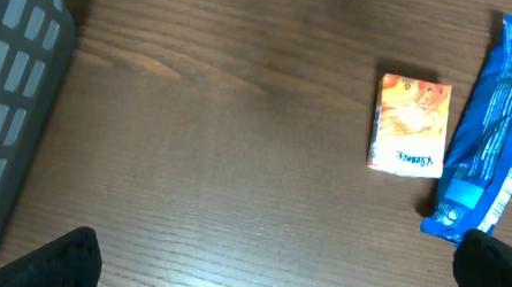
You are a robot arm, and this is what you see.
fingertips to the blue packet along approach axis (millimeters): 182
the blue packet side relative to gripper (left/right): right
